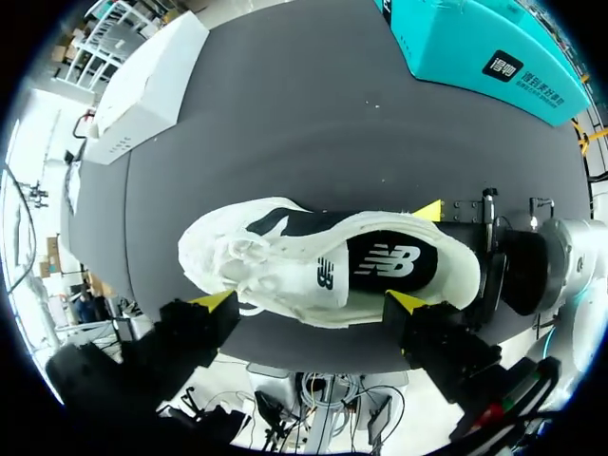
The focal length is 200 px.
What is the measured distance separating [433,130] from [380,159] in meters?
0.09

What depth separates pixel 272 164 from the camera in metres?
0.23

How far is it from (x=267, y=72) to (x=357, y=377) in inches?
44.47

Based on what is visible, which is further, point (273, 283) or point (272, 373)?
point (272, 373)

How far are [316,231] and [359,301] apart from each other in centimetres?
7.2

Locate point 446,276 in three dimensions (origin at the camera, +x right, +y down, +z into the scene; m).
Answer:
(0.106, 0.041, 0.123)

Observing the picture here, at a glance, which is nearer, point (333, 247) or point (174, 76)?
point (333, 247)

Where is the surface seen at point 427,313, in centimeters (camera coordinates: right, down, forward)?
(5.0, 3.8, 6.7)

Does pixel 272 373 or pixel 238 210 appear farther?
pixel 272 373

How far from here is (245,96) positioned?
24.3 cm

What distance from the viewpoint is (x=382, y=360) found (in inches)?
8.13

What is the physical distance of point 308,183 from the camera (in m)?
0.23

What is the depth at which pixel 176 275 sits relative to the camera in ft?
0.89

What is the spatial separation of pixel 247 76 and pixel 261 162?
0.533 ft

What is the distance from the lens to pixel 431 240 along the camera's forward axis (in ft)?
0.39

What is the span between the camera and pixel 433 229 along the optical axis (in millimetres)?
120

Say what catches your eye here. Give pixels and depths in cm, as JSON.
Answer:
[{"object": "shoe", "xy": [275, 272], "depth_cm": 14.4}]

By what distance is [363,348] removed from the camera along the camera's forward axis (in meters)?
0.21
